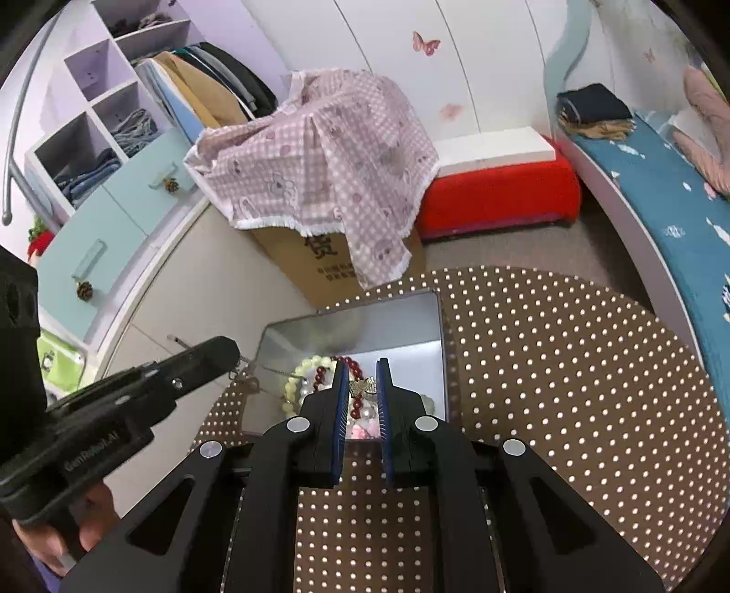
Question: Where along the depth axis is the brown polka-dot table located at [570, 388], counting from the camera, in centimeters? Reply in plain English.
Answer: I'd estimate 15.4 centimetres.

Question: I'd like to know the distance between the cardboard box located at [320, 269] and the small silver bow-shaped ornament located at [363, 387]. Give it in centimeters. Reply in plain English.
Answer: Somewhere around 82.5 centimetres.

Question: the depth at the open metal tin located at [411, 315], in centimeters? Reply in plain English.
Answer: Roughly 20.0 centimetres from the viewpoint.

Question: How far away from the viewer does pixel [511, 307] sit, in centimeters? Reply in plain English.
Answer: About 21.4 centimetres from the camera.

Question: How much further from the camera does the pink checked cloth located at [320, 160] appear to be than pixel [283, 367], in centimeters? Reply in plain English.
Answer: It's 37.3 centimetres farther away.

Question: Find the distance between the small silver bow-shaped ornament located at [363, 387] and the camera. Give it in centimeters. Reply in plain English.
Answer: Roughly 22.1 centimetres.

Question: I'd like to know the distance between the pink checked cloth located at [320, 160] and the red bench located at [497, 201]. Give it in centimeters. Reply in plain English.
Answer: Around 78.4 centimetres.

